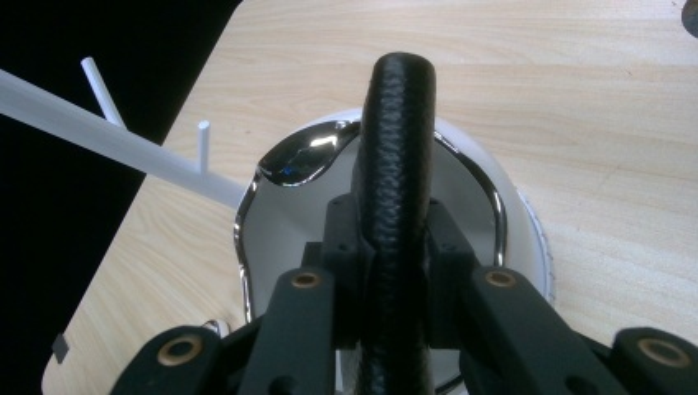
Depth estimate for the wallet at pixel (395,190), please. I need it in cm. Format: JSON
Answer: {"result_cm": 8.4}
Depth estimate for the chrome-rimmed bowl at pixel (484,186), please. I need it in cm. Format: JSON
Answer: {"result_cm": 12.8}
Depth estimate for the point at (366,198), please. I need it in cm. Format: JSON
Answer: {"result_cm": 8.7}
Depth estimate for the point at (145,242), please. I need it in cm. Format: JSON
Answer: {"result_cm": 43.9}
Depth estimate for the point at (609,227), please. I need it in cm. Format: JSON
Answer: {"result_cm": 18.4}
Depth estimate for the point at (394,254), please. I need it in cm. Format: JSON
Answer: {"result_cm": 8.1}
